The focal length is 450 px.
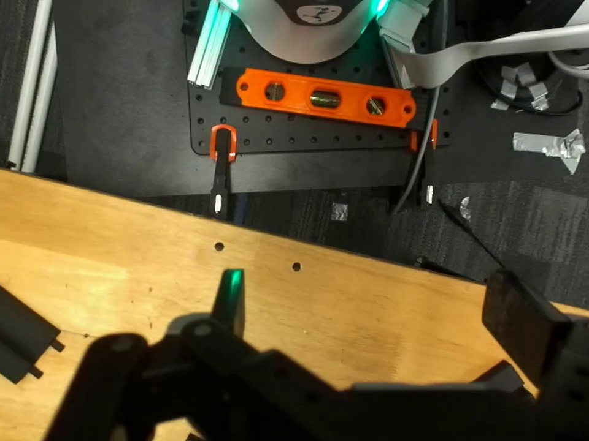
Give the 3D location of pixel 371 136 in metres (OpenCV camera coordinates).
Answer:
(0.088, -0.097, 0.522)

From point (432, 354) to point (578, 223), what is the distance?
1.23m

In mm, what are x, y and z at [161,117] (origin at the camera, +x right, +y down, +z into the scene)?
(-155, -120, 520)

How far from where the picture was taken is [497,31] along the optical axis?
45.0 cm

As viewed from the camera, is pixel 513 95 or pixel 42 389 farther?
pixel 513 95

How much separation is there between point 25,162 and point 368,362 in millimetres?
1201

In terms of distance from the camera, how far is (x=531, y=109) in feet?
1.75

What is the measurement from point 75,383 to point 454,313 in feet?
1.44

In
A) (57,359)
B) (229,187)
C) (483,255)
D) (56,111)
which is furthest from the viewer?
(483,255)

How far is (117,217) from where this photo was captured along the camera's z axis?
17.46 inches

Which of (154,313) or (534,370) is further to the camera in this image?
(154,313)

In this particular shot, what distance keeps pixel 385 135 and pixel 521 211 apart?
1.09m

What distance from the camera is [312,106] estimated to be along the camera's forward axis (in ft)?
1.64

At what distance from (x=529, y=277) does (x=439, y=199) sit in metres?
0.39

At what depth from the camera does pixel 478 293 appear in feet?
1.54

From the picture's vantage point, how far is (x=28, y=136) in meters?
1.28

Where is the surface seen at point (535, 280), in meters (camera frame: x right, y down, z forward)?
(0.762, 0.190, 1.449)

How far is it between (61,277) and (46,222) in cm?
5.7

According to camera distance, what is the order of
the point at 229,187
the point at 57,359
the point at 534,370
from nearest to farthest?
the point at 534,370, the point at 57,359, the point at 229,187

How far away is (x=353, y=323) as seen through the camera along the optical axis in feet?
1.53

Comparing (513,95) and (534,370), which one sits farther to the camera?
(513,95)

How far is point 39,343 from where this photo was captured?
0.44 m

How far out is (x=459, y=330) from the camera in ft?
1.55
